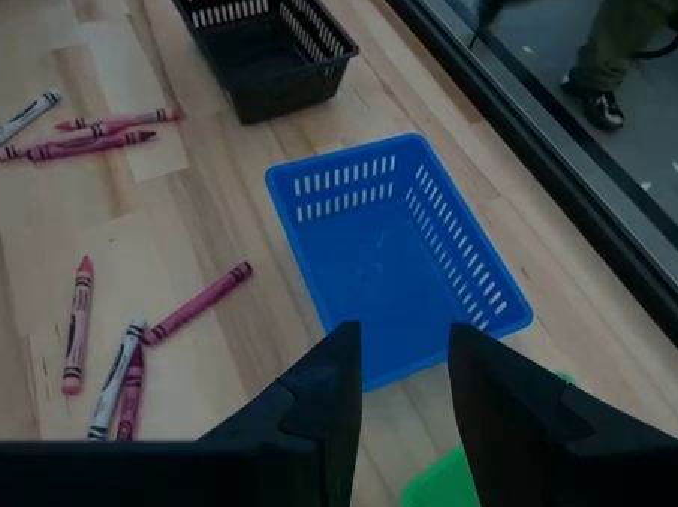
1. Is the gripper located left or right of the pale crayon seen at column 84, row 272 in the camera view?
right
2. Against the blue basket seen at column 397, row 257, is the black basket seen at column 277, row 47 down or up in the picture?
up
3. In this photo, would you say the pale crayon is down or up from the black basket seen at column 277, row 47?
down
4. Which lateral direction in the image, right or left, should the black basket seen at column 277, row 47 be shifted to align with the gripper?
right
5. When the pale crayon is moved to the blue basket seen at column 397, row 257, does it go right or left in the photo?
right
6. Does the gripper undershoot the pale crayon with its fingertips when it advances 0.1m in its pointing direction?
Yes
